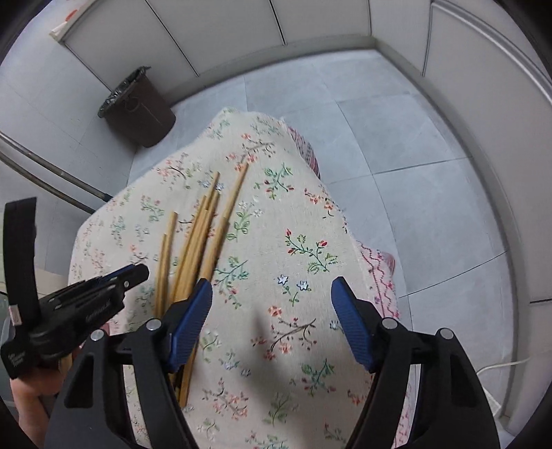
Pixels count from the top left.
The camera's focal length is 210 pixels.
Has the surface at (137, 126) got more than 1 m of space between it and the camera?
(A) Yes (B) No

(B)

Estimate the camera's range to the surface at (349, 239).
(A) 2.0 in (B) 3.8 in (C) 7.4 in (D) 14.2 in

(C)

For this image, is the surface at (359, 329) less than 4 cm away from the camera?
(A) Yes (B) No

(B)

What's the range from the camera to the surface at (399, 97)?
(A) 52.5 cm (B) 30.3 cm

(A)

